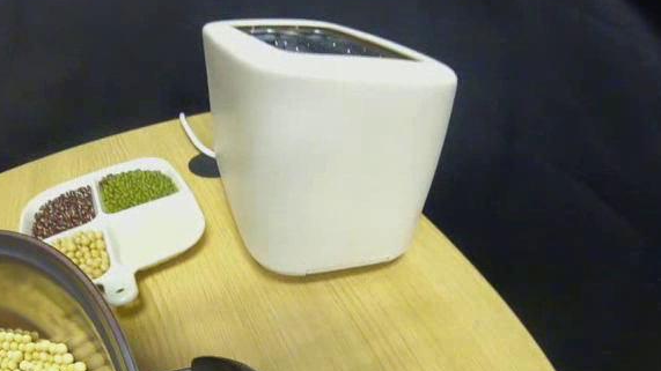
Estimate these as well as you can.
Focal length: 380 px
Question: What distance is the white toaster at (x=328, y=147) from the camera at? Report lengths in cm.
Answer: Roughly 18.1 centimetres.

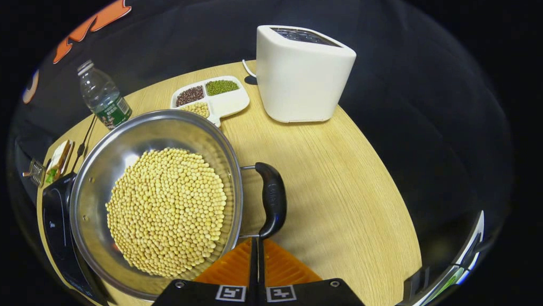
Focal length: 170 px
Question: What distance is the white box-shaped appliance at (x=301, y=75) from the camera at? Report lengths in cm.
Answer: Roughly 19.3 centimetres.

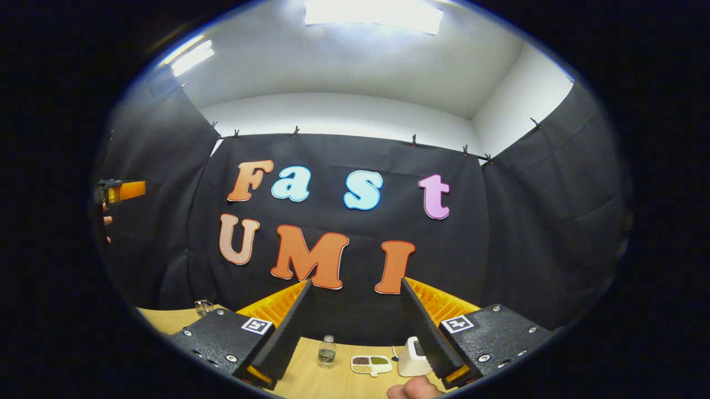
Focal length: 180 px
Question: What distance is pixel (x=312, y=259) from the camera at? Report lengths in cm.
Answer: Roughly 67.8 centimetres.

